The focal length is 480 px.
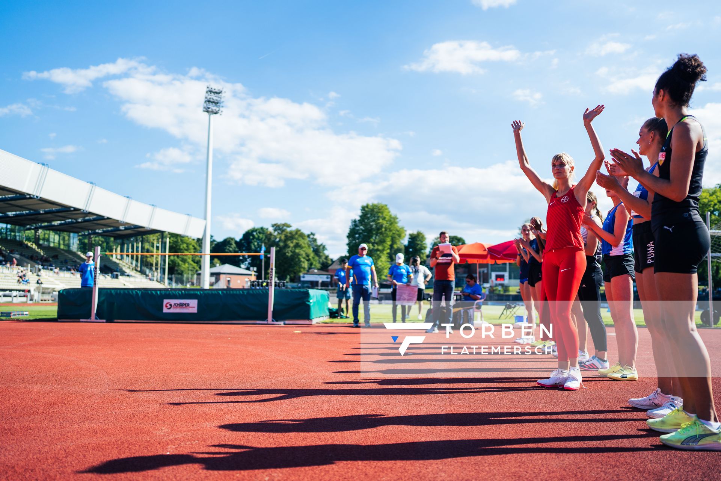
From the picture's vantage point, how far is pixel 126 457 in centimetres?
252

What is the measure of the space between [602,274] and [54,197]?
37.7 meters

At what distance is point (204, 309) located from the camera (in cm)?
1355

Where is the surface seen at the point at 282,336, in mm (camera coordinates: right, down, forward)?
(-1522, 1881, 9289)

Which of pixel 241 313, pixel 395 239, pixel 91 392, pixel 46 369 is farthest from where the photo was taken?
pixel 395 239

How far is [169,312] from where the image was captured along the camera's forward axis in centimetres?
1360

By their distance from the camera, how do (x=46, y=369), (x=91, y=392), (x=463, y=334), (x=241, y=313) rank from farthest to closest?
1. (x=241, y=313)
2. (x=463, y=334)
3. (x=46, y=369)
4. (x=91, y=392)

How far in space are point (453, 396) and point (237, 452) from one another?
211 cm

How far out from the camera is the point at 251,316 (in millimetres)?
13352

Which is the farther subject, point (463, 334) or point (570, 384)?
point (463, 334)

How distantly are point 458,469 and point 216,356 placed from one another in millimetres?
4882

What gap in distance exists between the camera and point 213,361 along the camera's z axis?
240 inches

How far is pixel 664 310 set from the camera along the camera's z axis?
2867 millimetres

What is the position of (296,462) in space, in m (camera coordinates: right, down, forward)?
(-0.33, 1.15, 2.46)

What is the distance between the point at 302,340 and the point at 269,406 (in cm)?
500

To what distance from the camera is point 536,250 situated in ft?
24.8

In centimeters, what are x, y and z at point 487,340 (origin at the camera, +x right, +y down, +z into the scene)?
(247, 195, 929)

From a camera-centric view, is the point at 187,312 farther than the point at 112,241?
No

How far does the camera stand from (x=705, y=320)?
14.7 m

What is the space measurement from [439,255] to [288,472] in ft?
25.0

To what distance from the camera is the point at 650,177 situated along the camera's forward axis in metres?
2.82

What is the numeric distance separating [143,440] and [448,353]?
16.7ft

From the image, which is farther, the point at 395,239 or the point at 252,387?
the point at 395,239
